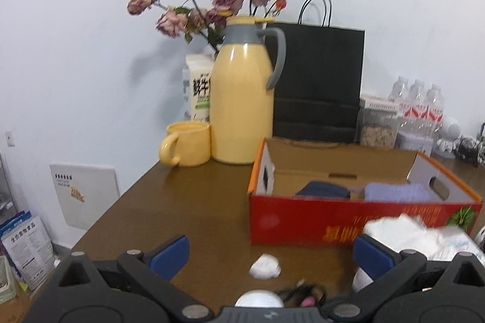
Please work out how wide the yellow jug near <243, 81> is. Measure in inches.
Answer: roughly 5.2 in
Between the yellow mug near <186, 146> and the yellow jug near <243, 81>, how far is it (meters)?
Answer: roughly 0.175 m
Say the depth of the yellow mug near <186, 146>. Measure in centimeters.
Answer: roughly 50.2 cm
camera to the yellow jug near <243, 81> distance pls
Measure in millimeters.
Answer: roughly 478 mm
